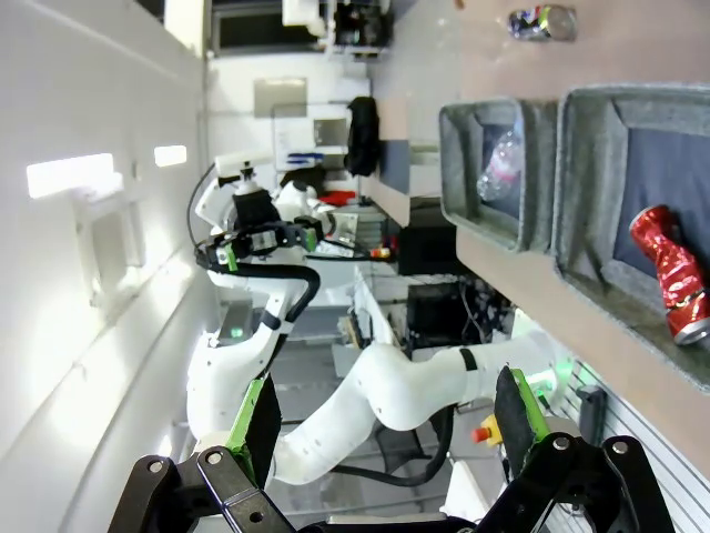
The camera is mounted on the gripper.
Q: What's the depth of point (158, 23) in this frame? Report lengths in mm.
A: 3188 millimeters
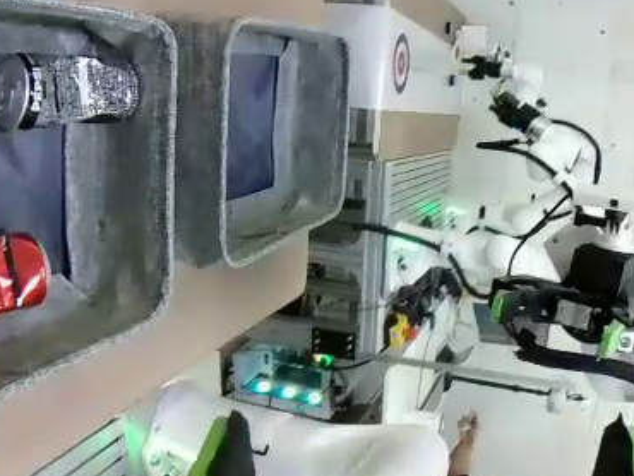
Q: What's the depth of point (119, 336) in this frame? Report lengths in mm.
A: 465 millimeters
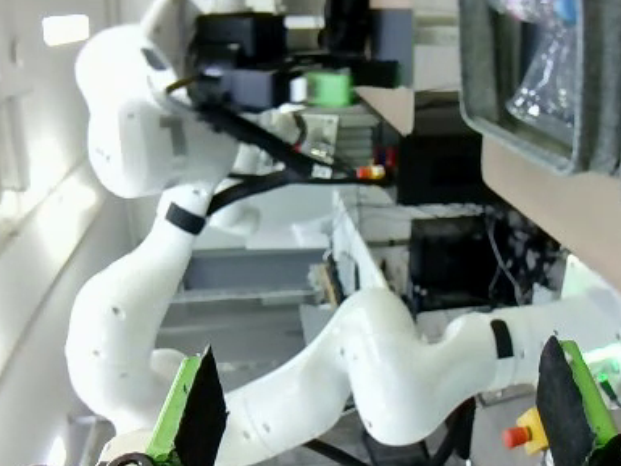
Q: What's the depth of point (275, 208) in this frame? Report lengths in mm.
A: 2700 millimeters
